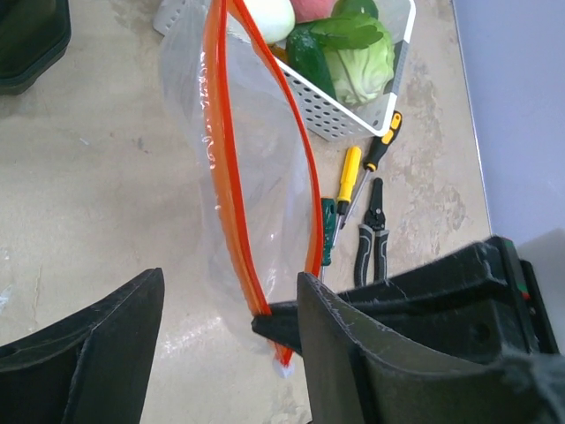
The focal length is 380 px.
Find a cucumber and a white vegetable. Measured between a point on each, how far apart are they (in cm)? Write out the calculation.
Cucumber: at (306, 57), depth ≈ 37.9 cm
White vegetable: at (270, 18), depth ≈ 35.3 cm
Gap in the image plane ≈ 4.6 cm
Depth gap = 37.9 - 35.3 = 2.6 cm
Straight-line distance = sqrt(gap in the image plane^2 + depth gap^2) = sqrt(4.6^2 + 2.6^2) = 5.3 cm
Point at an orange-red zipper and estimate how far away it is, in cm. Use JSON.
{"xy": [231, 168], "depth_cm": 16.5}
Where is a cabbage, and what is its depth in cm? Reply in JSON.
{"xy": [359, 65], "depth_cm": 42.9}
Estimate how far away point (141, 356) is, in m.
0.12
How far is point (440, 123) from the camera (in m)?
0.66
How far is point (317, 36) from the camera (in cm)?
39.3
